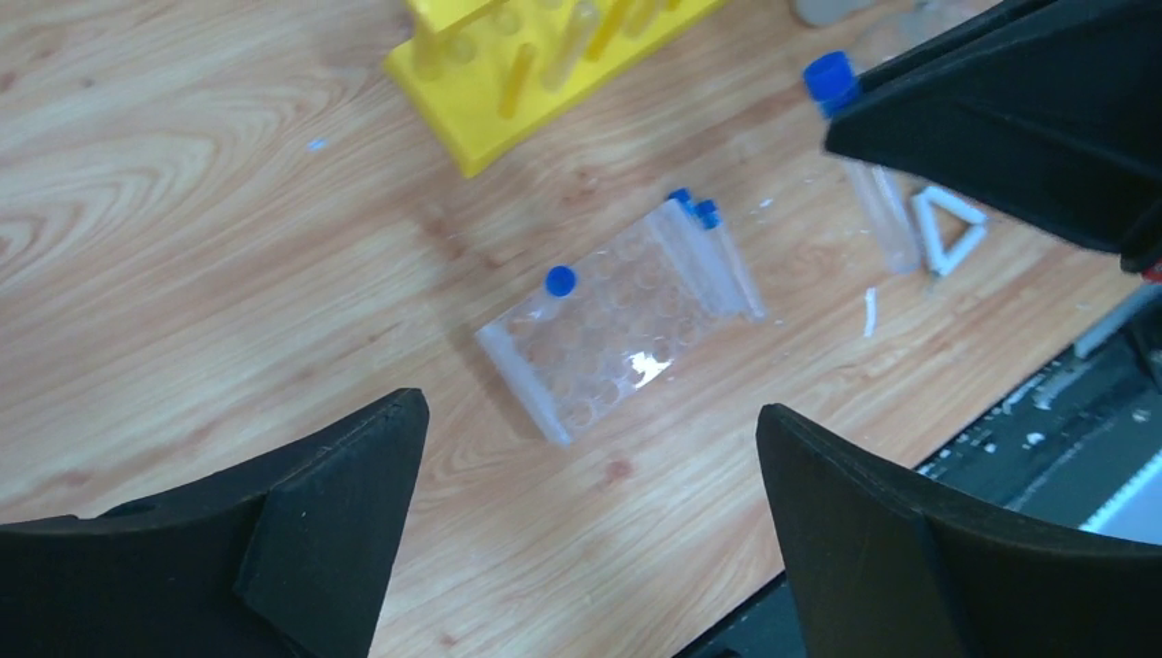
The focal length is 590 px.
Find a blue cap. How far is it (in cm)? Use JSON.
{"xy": [829, 76], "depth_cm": 16.0}
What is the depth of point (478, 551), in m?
0.326
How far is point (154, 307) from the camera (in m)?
0.289
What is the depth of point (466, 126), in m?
0.323
